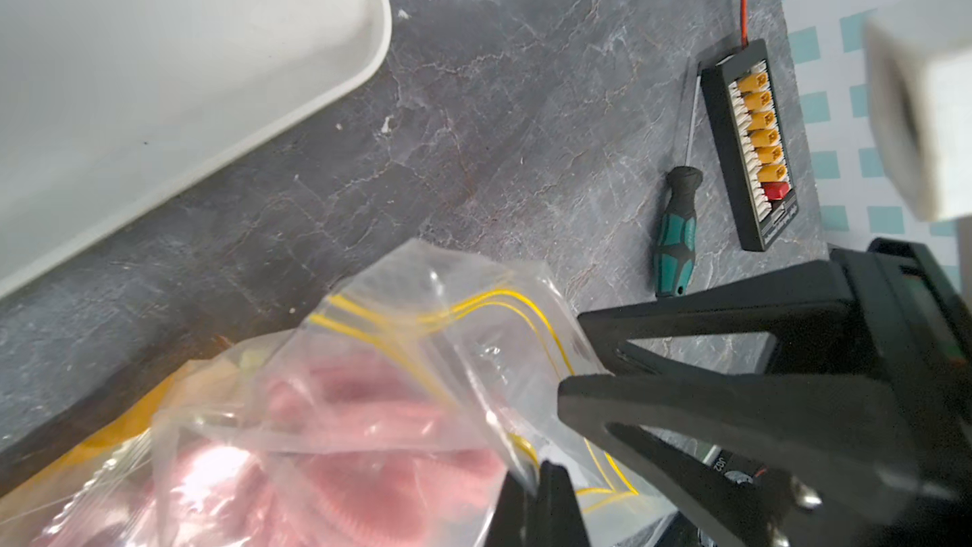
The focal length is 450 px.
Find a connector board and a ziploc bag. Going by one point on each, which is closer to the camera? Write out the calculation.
Connector board: at (744, 115), depth ≈ 33.7 cm
Ziploc bag: at (276, 523), depth ≈ 16.5 cm
Comparison: 16.5 < 33.7
Answer: ziploc bag
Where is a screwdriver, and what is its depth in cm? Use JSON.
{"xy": [677, 239], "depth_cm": 29.2}
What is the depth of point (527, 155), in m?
0.243
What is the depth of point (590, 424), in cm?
13.1
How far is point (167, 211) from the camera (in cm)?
15.5
